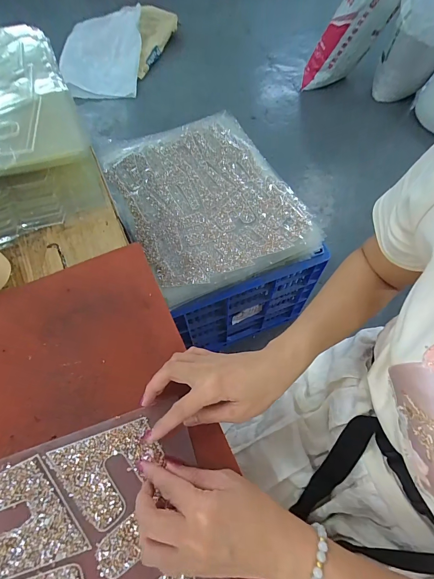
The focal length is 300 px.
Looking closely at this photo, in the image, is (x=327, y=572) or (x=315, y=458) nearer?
(x=327, y=572)

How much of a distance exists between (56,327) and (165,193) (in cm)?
49.2

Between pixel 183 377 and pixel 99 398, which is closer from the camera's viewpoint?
pixel 183 377

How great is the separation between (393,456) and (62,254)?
1.702 ft

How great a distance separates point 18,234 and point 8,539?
395 millimetres

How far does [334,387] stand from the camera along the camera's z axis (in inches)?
16.97

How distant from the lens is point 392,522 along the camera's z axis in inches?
13.30

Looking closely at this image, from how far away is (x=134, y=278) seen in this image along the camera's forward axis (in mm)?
429

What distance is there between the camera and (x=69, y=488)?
316 millimetres

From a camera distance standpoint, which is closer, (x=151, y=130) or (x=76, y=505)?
(x=76, y=505)

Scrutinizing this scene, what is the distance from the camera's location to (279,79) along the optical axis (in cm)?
176.5

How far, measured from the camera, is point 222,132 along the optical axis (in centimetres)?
88.0

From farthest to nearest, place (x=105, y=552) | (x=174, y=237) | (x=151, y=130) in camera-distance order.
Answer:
(x=151, y=130), (x=174, y=237), (x=105, y=552)

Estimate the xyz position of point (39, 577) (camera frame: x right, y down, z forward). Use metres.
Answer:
(-0.167, 0.269, 0.281)

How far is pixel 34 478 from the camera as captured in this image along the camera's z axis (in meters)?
0.32

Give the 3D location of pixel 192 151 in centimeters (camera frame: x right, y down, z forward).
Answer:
(-6.9, -38.5, 83.7)

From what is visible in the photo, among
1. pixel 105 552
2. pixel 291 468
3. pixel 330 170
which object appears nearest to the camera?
pixel 105 552

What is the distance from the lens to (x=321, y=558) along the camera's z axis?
0.824 ft

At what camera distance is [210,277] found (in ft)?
2.22

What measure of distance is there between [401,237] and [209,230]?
0.51 metres

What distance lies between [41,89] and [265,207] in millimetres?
501

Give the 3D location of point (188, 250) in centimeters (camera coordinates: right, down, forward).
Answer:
(-6.7, -9.0, 70.4)

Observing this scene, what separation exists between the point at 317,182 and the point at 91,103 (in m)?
1.21
